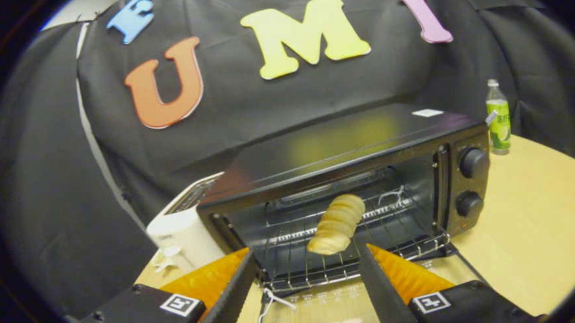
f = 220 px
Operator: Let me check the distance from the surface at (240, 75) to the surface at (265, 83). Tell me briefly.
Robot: A string stretched from the surface at (240, 75) to the surface at (265, 83) would measure 3.1 in.
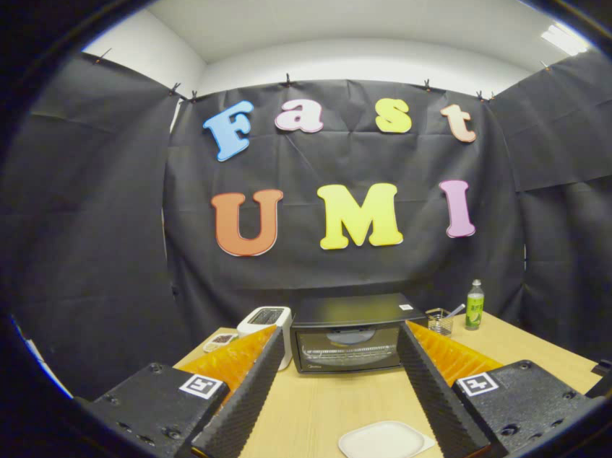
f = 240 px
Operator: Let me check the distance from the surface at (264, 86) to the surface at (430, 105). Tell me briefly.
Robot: A string stretched from the surface at (264, 86) to the surface at (430, 105) would measure 34.4 in.
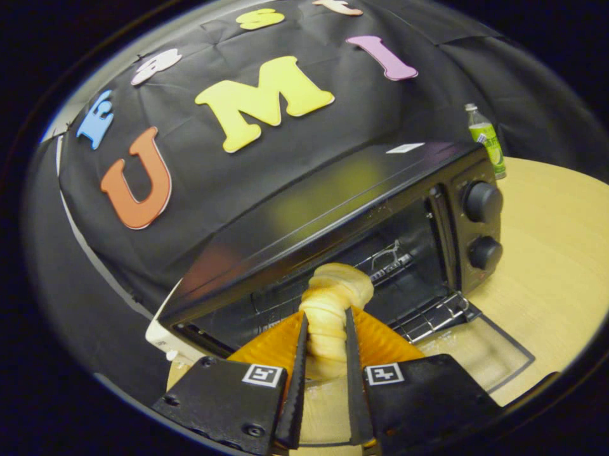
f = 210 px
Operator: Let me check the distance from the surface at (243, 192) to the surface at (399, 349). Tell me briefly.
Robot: A string stretched from the surface at (243, 192) to the surface at (399, 349) would measure 20.7 in.
